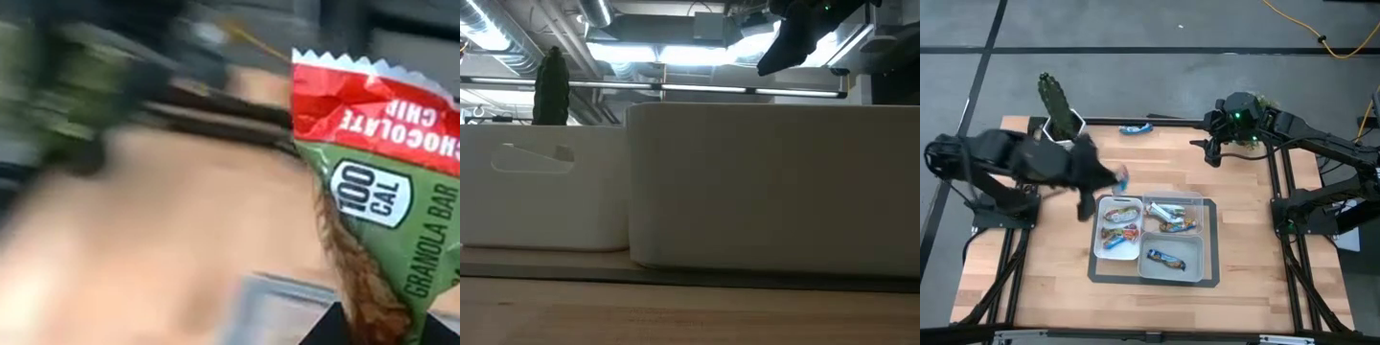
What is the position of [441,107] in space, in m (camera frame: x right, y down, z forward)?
(0.030, -0.010, 0.076)

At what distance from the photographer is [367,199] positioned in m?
0.078

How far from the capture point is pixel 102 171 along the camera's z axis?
750 millimetres

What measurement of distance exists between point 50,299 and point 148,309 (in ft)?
0.357

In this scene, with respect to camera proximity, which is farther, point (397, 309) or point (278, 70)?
point (278, 70)

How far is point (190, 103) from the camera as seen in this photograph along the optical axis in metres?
0.837

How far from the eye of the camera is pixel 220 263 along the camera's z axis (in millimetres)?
635

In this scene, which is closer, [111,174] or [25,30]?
[25,30]

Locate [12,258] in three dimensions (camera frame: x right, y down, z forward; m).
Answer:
(-0.250, 0.101, 0.652)

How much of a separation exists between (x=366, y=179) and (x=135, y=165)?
699mm

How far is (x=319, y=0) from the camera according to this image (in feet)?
3.159

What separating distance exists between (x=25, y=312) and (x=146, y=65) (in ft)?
0.991

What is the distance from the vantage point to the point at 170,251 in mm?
651

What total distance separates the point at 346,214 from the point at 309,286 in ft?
1.789

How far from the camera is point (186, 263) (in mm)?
637

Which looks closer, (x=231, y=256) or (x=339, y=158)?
(x=339, y=158)

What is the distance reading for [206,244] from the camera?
657 millimetres

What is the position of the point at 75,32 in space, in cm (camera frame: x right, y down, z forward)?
(-16.0, -14.6, 60.7)

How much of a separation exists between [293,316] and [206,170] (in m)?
0.255

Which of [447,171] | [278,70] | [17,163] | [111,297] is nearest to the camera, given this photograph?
[447,171]

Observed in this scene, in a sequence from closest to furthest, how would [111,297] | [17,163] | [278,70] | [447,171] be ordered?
[447,171] < [111,297] < [17,163] < [278,70]

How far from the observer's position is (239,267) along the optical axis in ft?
2.066
